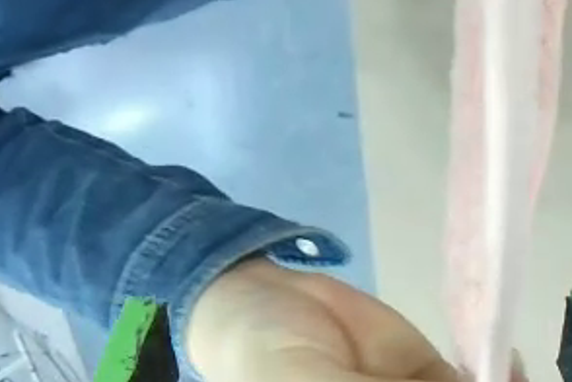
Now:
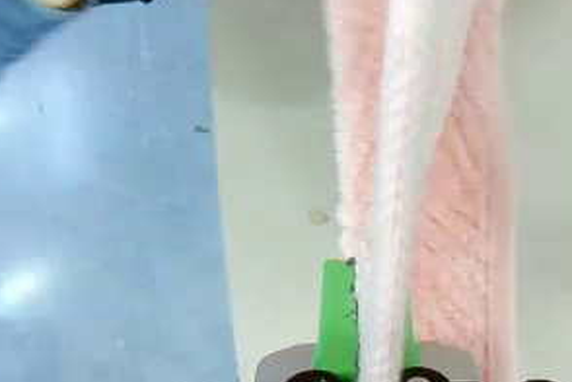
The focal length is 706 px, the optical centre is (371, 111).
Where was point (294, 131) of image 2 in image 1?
[434, 102]
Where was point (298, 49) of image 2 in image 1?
[434, 25]
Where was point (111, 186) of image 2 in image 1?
[258, 173]
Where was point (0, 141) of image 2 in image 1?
[147, 134]
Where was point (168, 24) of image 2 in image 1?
[308, 13]
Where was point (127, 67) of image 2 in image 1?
[270, 57]
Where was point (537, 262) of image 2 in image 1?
out of view
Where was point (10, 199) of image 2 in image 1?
hidden
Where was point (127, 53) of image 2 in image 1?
[269, 44]
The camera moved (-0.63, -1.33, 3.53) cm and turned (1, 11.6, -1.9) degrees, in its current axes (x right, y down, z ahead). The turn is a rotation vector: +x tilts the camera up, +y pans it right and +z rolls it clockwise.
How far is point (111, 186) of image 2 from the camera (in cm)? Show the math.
Same point in image 1: (258, 173)
Lens distortion: too large to triangulate
Depth by eye ≈ 201.0 cm
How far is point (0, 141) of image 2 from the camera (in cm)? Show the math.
Same point in image 1: (147, 134)
Lens distortion: too large to triangulate
Depth by eye ≈ 218.7 cm
